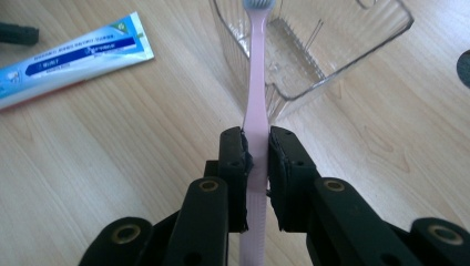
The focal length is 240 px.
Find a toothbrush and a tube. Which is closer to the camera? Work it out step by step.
Toothbrush: pixel (256, 181), depth ≈ 10.0 cm
Tube: pixel (113, 47), depth ≈ 25.5 cm
Depths: 10.0 < 25.5
Closer to the camera: toothbrush
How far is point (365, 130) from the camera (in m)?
0.247
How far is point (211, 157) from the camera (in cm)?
25.0
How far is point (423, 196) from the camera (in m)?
0.235
